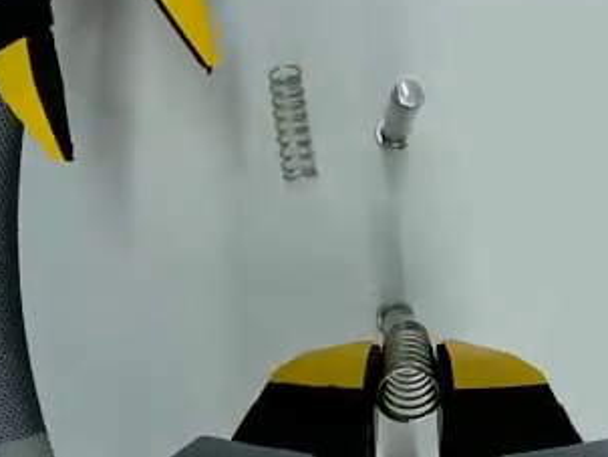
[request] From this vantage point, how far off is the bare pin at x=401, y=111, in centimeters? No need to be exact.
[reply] 14 centimeters
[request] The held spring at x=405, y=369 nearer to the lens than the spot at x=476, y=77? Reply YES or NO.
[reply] YES
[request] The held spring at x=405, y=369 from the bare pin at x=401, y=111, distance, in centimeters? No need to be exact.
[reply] 8 centimeters
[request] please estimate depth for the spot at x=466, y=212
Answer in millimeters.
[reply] 182 millimeters
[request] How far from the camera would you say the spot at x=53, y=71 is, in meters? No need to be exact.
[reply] 0.14 meters
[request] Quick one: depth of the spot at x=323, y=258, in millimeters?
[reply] 188 millimeters
